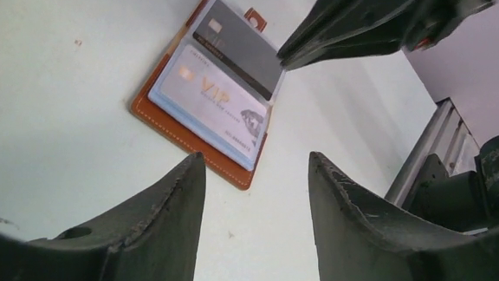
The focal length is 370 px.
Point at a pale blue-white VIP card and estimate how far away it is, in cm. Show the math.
Position in the image: (195, 91)
Edge pixels: (166, 66), (262, 138)
Span in pixels = √((262 - 166)² + (138 - 66)²) = 120 px
Physical span ≈ 9.3 cm
Depth = focal length × physical span / span in pixels = 370 × 9.3 / 120 = 28.7 cm
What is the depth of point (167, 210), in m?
0.088
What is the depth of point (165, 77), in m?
0.264
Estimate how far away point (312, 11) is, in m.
0.235
